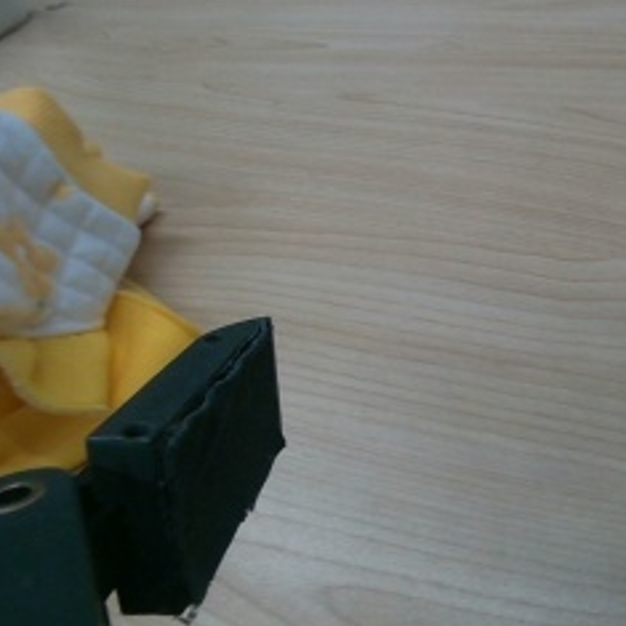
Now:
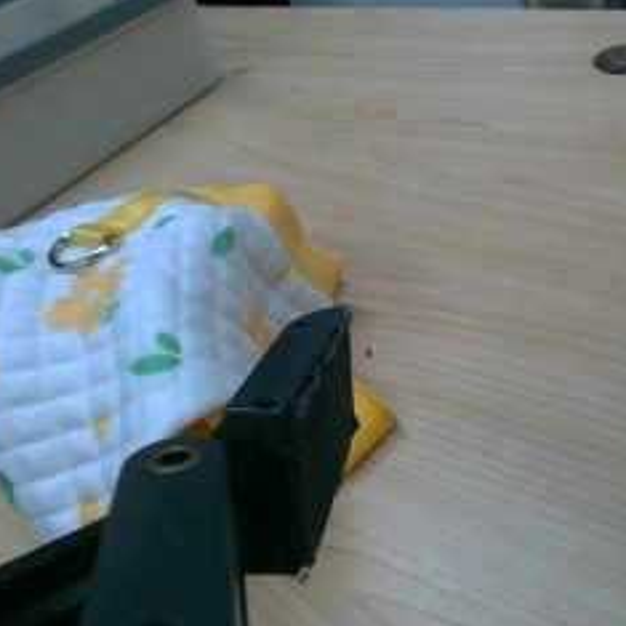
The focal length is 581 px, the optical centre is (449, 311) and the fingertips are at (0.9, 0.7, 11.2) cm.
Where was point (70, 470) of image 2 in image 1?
out of view
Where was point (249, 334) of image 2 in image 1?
out of view
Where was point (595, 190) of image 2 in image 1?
[436, 100]
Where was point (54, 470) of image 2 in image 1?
out of view
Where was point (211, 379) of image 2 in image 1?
out of view
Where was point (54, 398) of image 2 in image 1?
out of view
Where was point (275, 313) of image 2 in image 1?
[50, 232]
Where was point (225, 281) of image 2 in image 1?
out of view
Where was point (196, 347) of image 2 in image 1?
out of view
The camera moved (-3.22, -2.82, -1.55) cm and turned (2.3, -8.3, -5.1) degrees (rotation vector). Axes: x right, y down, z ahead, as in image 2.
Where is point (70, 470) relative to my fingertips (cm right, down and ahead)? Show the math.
Same point in image 1: out of view, so can't triangulate
Estimated depth ~ 16.5 cm
Right of the camera ~ -10.9 cm
Down from the camera ~ 4.6 cm
From the fingertips = (right, down, depth) - fingertips = (-10.9, 4.6, 16.5) - (0.9, 0.7, 11.2) = (-11.8, 3.9, 5.3) cm
Between the fingers? no
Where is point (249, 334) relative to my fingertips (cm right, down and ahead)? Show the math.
Same point in image 1: out of view, so can't triangulate
Estimated depth ~ 18.5 cm
Right of the camera = (x - centre x) * depth / focal length = (249 - 449) * 18.5 / 581 = -6.4 cm
Down from the camera = (y - centre y) * depth / focal length = (334 - 311) * 18.5 / 581 = 0.7 cm
From the fingertips = (right, down, depth) - fingertips = (-6.4, 0.7, 18.5) - (0.9, 0.7, 11.2) = (-7.3, 0.0, 7.3) cm
Between the fingers? no
